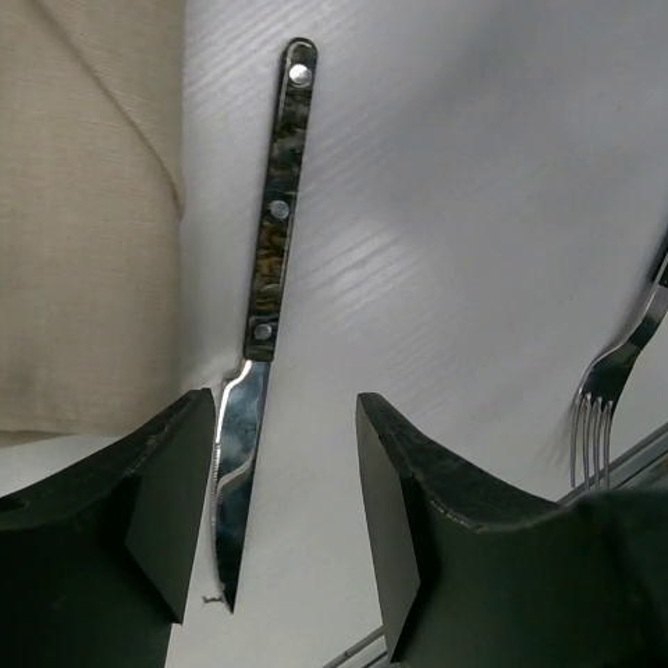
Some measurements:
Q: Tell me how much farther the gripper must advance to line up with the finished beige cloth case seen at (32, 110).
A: It's 3 in.
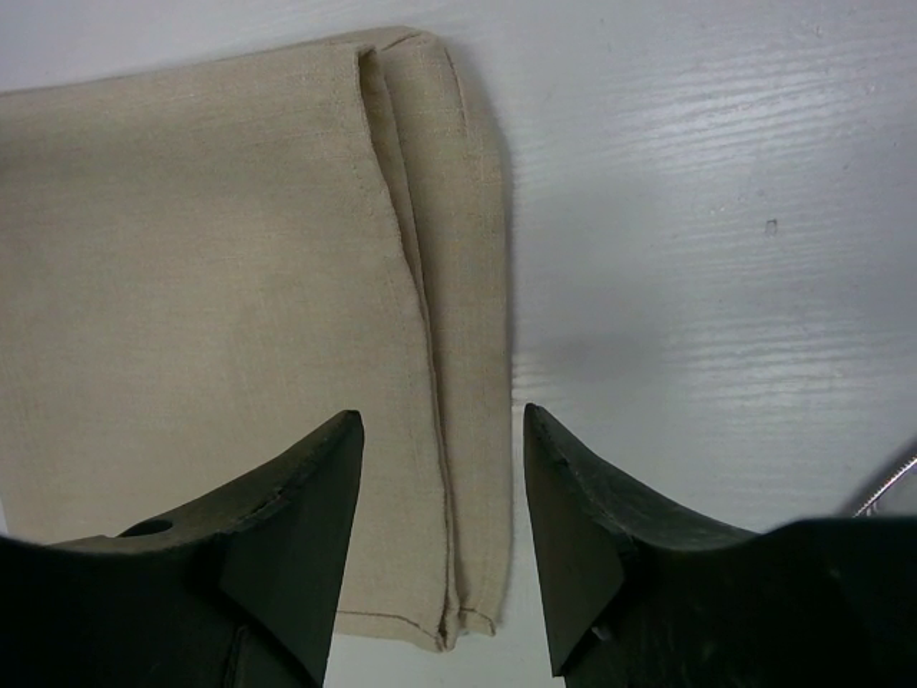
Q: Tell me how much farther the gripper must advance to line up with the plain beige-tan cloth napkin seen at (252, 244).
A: It's 4 in.
